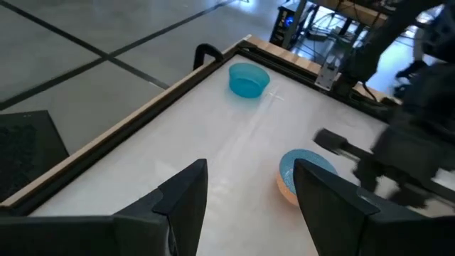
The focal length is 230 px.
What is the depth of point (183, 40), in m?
2.399
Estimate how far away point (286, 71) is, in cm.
78.5
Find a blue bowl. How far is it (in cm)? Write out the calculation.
Position in the image: (249, 77)
Opposite edges: (229, 80), (269, 80)
Size in the image = 269 - 229 = 40 px
Physical size ≈ 11.2 cm
Distance = focal length · physical size / size in the image = 230 · 11.2 / 40 = 64.4 cm
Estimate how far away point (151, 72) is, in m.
1.914
